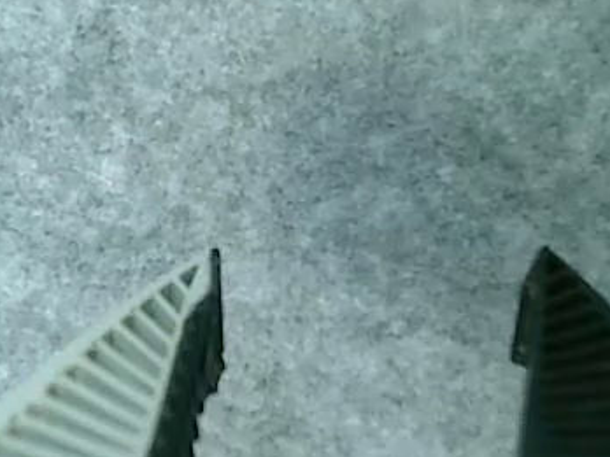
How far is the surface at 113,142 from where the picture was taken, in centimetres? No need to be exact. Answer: 14 cm
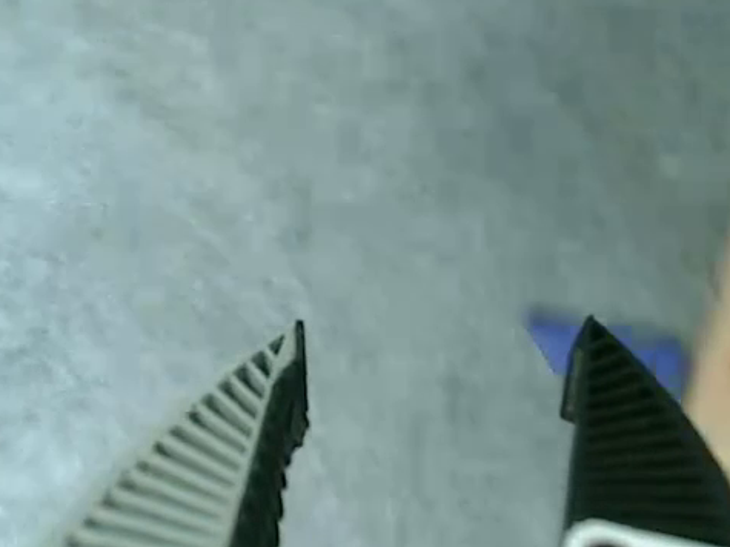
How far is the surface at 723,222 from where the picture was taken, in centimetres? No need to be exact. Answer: 19 cm
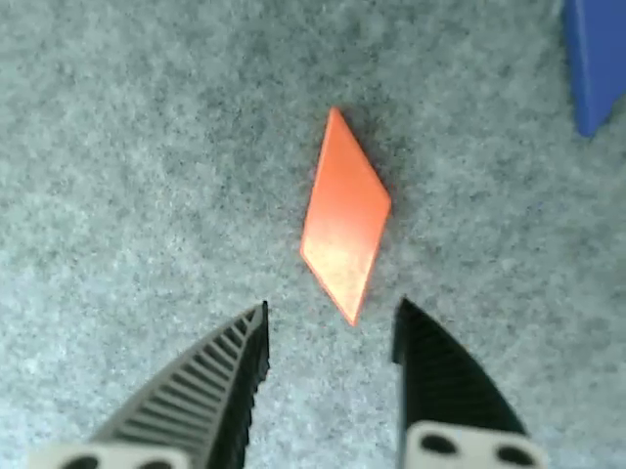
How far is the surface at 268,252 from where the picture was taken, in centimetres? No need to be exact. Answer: 15 cm
